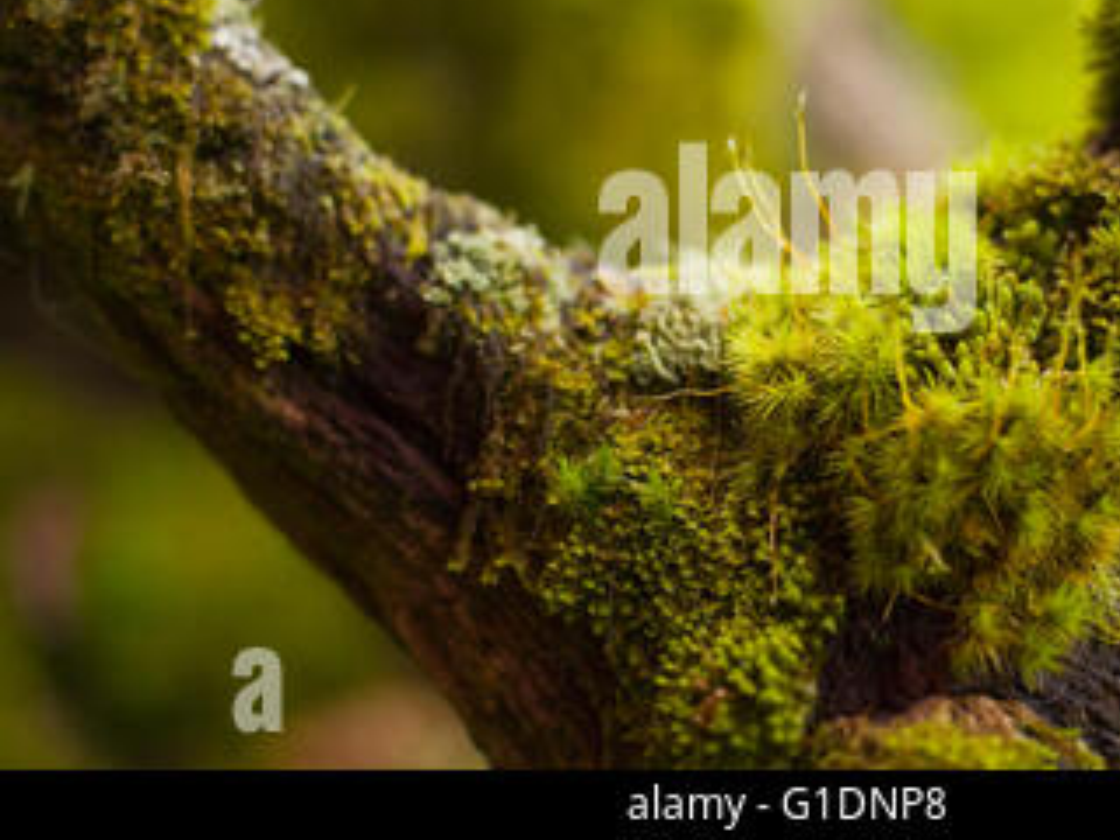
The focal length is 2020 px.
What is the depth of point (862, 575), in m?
0.27
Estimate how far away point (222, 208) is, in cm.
29.0
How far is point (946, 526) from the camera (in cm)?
26.6
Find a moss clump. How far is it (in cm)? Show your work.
Position in the image: (950, 460)
Edges: (743, 306), (1107, 572)
Span in pixels = sqrt((1107 - 743)^2 + (572 - 306)^2) = 451 px
True span: about 6.0 cm
Depth = focal length * true span / span in pixels = 2020 * 6.0 / 451 = 26.9 cm
